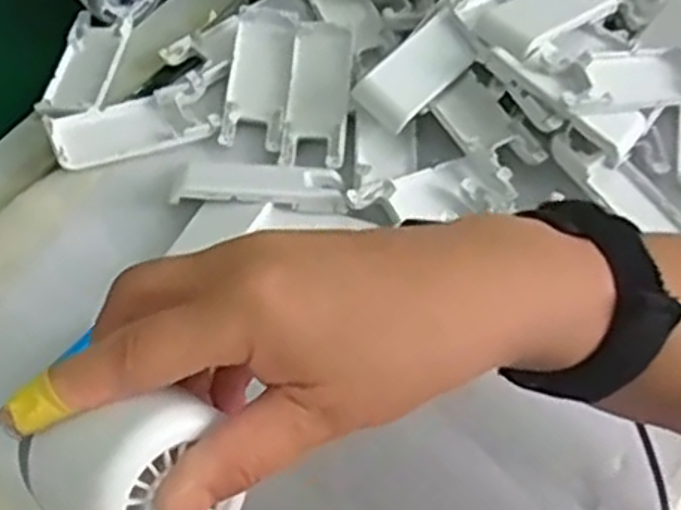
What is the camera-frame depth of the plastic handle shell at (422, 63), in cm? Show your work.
Edge pixels: (368, 114), (466, 28)
Physical size parallel to the image plane ≈ 8.2 cm
Apparent size = sqrt((466 - 368)^2 + (114 - 28)^2) = 130 px
Focal length ≈ 900 px
Depth = focal length * physical size / apparent size = 900 * 8.2 / 130 = 56.8 cm
